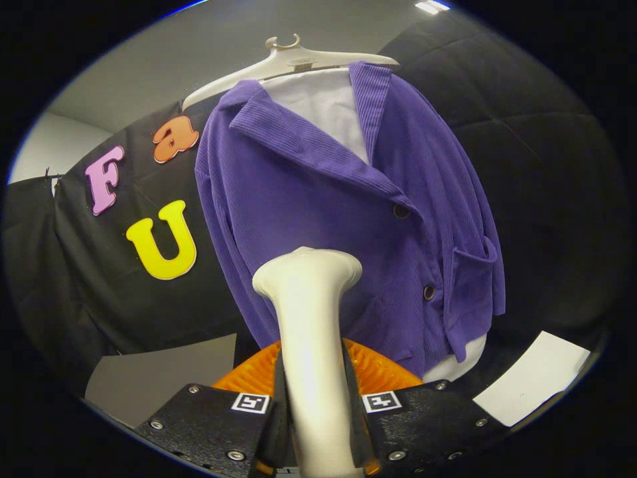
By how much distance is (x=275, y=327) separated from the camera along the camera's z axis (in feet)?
0.842

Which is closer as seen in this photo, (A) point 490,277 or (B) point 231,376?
(B) point 231,376

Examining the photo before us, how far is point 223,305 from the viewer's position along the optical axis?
2.561 feet

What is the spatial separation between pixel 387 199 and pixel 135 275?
97.4 centimetres

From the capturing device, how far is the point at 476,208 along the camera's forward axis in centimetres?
26.2

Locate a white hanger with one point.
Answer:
(283,60)

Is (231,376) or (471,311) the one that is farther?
(471,311)

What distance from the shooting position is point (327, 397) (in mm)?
75

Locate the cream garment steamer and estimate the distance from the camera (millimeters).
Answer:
[309, 312], 123 millimeters

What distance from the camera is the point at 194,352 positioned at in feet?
1.024

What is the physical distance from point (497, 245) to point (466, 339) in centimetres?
19.9

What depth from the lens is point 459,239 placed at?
25.9cm

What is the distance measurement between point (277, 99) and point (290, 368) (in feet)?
1.053

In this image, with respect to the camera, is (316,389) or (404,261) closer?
(316,389)

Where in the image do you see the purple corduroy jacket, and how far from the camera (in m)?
[309,199], 0.239 m

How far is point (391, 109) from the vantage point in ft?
0.742

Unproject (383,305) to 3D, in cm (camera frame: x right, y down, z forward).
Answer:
(8.4, 9.7, 25.7)

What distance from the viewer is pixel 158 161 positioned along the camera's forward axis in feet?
2.250

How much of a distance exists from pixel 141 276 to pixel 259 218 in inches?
32.56

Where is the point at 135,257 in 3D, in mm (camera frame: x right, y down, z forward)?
(-762, 80, 668)
